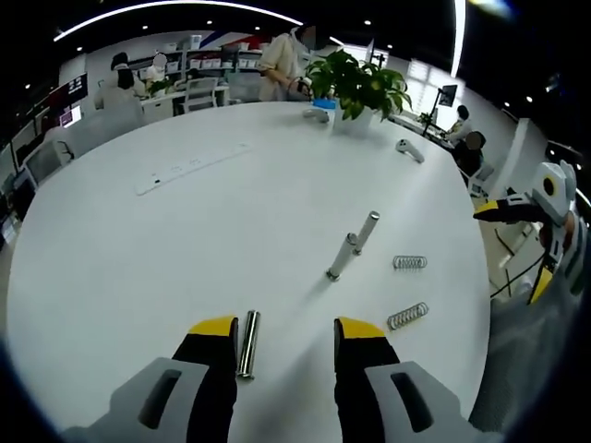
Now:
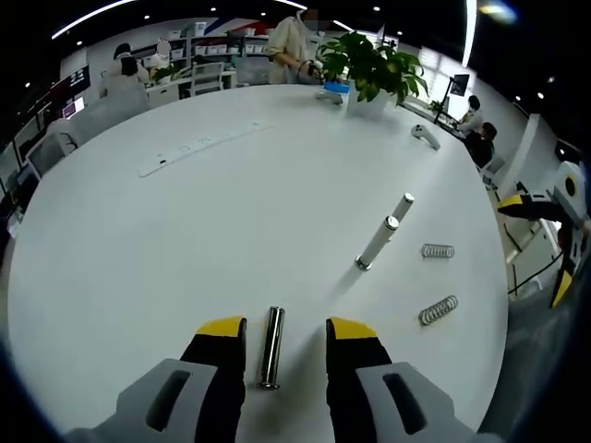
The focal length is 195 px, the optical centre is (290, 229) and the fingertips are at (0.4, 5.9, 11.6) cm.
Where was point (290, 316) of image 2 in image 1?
[265, 320]
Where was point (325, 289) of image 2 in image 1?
[299, 296]
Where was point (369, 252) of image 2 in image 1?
[338, 264]
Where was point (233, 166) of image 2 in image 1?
[221, 187]
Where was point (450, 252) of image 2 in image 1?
[422, 262]
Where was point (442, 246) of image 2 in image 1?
[414, 257]
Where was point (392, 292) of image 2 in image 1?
[361, 299]
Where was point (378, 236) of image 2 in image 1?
[343, 250]
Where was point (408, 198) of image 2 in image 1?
[373, 216]
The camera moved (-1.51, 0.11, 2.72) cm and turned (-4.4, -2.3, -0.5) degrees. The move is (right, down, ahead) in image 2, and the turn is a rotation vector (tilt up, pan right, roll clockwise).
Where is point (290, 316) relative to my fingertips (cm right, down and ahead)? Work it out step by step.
Same point in image 1: (265, 320)
Lens distortion: too large to triangulate
Estimated depth ≈ 13.6 cm
Right of the camera ≈ 0.0 cm
Down from the camera ≈ 6.6 cm
Offset = (right, down, depth) - fingertips = (0.0, 6.6, 13.6) - (0.4, 5.9, 11.6) = (-0.4, 0.7, 2.0) cm
Between the fingers? no
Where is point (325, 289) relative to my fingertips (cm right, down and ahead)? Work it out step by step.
Same point in image 1: (299, 296)
Lens distortion: too large to triangulate
Estimated depth ≈ 15.4 cm
Right of the camera ≈ 2.9 cm
Down from the camera ≈ 5.0 cm
Offset = (right, down, depth) - fingertips = (2.9, 5.0, 15.4) - (0.4, 5.9, 11.6) = (2.5, -0.9, 3.8) cm
Between the fingers? no
